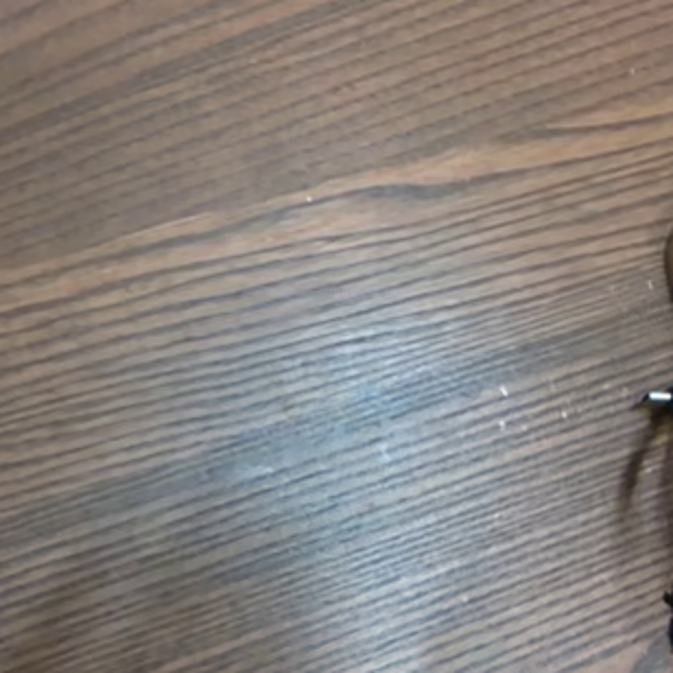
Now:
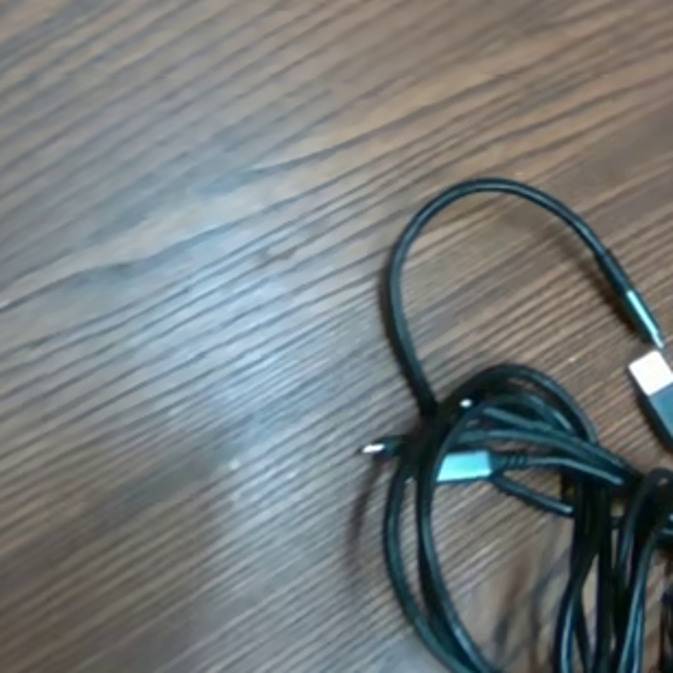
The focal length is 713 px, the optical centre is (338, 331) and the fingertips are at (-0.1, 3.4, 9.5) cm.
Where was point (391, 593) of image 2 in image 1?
[668, 565]
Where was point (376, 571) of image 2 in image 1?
[650, 537]
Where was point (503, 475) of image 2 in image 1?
out of view
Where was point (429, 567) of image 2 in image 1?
out of view
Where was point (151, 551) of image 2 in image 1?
[413, 456]
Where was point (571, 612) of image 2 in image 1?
out of view
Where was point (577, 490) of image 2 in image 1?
out of view
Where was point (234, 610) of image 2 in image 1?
[488, 540]
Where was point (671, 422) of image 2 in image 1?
out of view
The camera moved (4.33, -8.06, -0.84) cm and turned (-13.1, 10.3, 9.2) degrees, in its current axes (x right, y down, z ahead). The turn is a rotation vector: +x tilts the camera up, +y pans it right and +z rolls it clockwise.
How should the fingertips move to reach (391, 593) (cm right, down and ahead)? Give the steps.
Same point in image 1: (668, 565)
Lens distortion: small
Without the rotation = (668, 565) rotated by (13.1, -10.3, -9.2) degrees = (531, 346)
Disparity in y = 346 − 593 = -247 px
Pixels from centre = 346 − 331 = 15 px
Depth = (focal length × move down − pixels from centre × move ahead) ÷ disparity = (713 × (-8.06) − 15 × (-0.84)) ÷ (-247) = (-5746.78 − (-12.6)) ÷ (-247) = -5734.18 ÷ (-247) = 23.2 cm
Right of the camera = (x − centre x) × depth ÷ focal length = (391 − 338) × 23.2 ÷ 713 = 1.7 cm
Down from the camera = (y − centre y) × depth ÷ focal length = (593 − 331) × 23.2 ÷ 713 = 8.5 cm
Offset = (right, down, depth) − fingertips = (1.7, 8.5, 23.2) − (-0.1, 3.4, 9.5) = (1.8, 5.1, 13.7) cm
Between the fingers? no
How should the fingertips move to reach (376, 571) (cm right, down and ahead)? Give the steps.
Same point in image 1: (650, 537)
Lens distortion: small
Without the rotation = (650, 537) rotated by (13.1, -10.3, -9.2) degrees = (514, 324)
Disparity in y = 324 − 571 = -247 px
Pixels from centre = 324 − 331 = -7 px
Depth = (focal length × move down − pixels from centre × move ahead) ÷ disparity = (713 × (-8.06) − (-7) × (-0.84)) ÷ (-247) = (-5746.78 − 5.88) ÷ (-247) = -5752.66 ÷ (-247) = 23.3 cm
Right of the camera = (x − centre x) × depth ÷ focal length = (376 − 338) × 23.3 ÷ 713 = 1.2 cm
Down from the camera = (y − centre y) × depth ÷ focal length = (571 − 331) × 23.3 ÷ 713 = 7.8 cm
Offset = (right, down, depth) − fingertips = (1.2, 7.8, 23.3) − (-0.1, 3.4, 9.5) = (1.3, 4.4, 13.8) cm
Between the fingers? no
